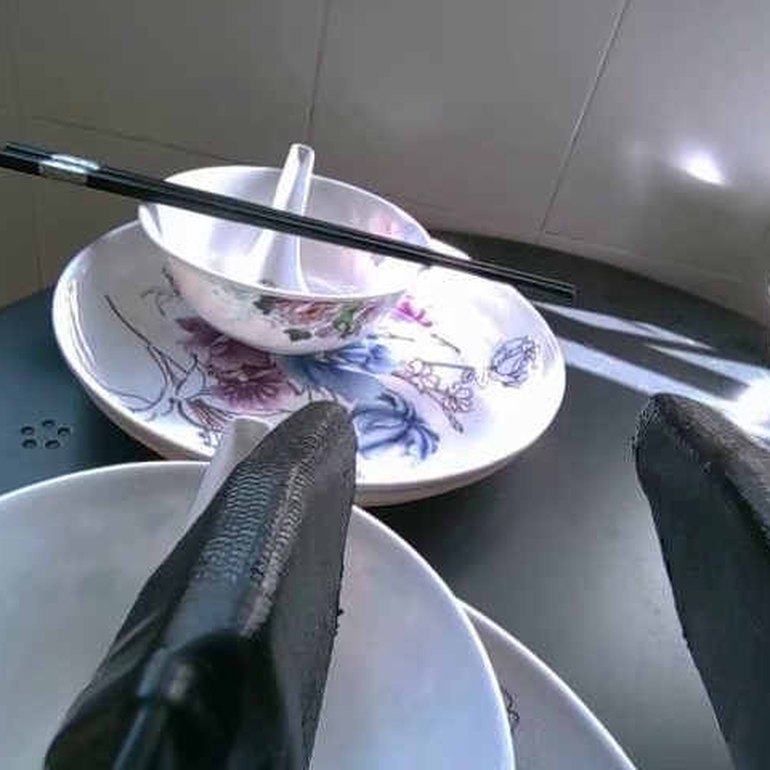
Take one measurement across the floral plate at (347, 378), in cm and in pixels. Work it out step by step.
Actual size: about 19.3 cm
Opposite edges: (56, 335), (556, 409)
Size in pixels = sqrt((556 - 56)^2 + (409 - 335)^2) = 505 px
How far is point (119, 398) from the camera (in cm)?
23.4
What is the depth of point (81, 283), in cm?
24.7
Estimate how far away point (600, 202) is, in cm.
51.1
